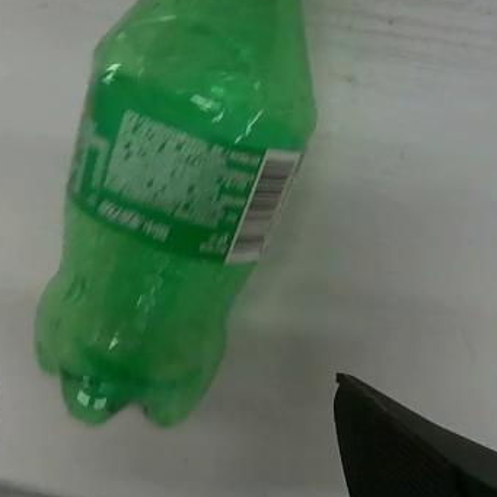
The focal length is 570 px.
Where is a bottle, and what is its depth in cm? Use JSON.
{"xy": [198, 120], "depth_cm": 13.2}
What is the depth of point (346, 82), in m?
0.175
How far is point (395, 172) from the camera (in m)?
0.185
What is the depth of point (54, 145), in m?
0.198
